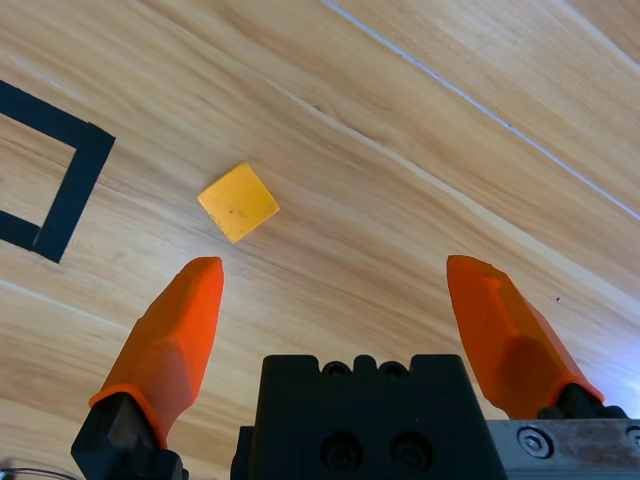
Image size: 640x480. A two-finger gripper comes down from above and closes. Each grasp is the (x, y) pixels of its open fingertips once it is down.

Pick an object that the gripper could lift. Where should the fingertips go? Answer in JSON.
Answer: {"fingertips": [[203, 230], [274, 175]]}

